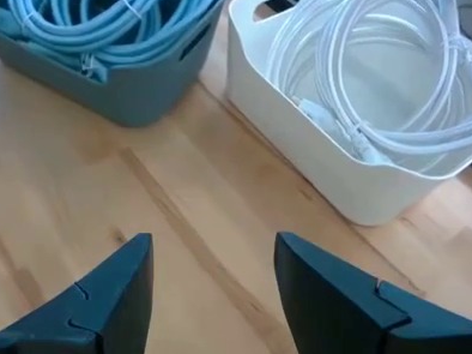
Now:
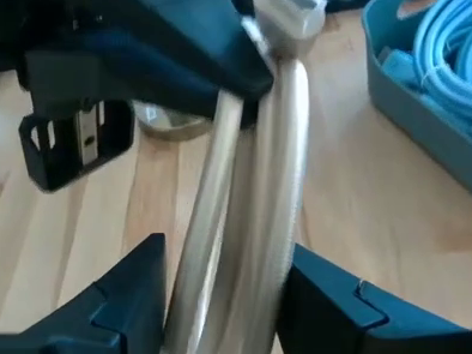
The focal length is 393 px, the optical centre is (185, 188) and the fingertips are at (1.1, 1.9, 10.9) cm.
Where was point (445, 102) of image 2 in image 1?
[47, 44]
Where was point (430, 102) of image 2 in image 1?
[37, 47]
